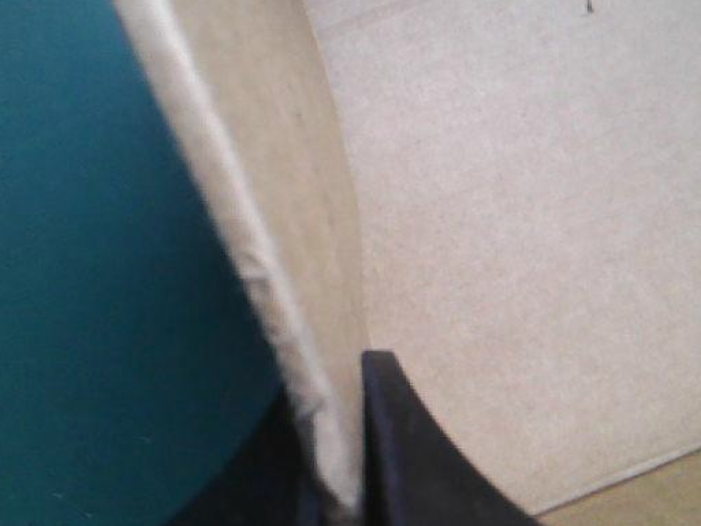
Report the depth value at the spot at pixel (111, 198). Roughly 0.182 metres.
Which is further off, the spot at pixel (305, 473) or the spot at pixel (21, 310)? The spot at pixel (21, 310).
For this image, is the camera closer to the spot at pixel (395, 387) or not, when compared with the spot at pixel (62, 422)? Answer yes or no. Yes.
